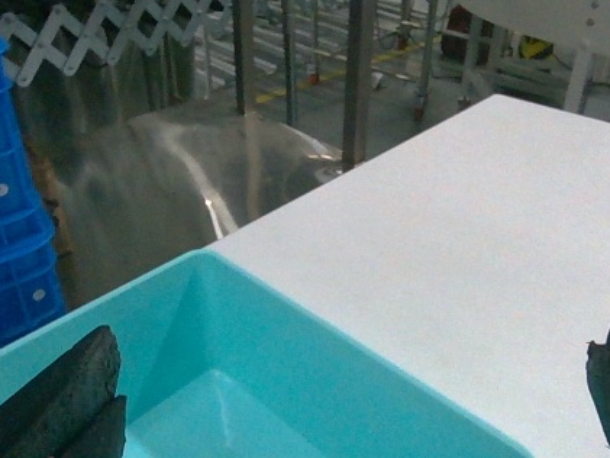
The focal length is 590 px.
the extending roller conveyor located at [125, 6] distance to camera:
1441mm
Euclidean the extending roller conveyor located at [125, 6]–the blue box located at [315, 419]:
1353mm
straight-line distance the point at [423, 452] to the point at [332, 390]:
62mm
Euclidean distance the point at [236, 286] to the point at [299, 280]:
170mm
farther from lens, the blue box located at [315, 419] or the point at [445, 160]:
the point at [445, 160]
